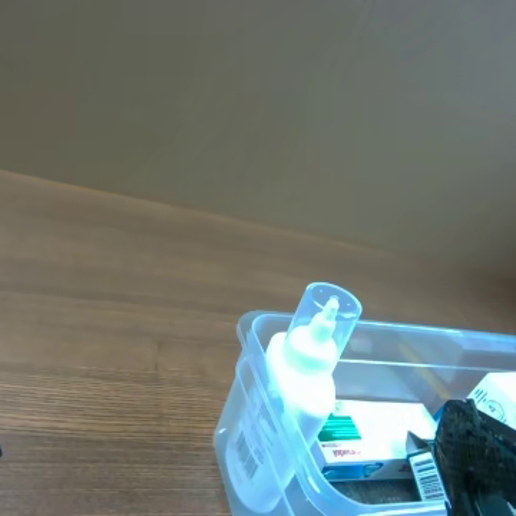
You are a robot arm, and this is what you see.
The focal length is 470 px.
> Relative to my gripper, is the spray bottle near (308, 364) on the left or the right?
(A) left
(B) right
B
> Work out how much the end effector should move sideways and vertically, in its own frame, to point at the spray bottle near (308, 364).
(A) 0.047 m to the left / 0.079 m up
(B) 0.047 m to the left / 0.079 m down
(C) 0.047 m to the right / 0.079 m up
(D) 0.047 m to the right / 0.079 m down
D
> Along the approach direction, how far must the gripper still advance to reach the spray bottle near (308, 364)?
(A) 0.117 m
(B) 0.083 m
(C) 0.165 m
A
